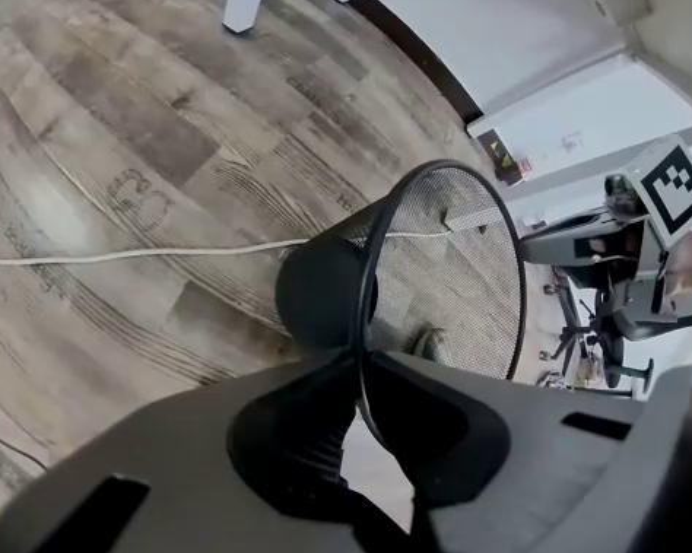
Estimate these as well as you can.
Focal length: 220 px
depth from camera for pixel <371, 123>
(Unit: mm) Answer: That's 460 mm.
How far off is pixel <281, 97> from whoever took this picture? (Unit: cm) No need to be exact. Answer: 35 cm.
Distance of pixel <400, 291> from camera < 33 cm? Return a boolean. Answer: false
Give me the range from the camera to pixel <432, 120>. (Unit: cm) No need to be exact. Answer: The camera is 59 cm from pixel <432, 120>.
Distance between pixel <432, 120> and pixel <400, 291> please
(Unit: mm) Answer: Around 592 mm, point to point.
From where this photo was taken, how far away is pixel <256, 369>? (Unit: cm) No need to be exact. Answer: Maybe 32 cm.
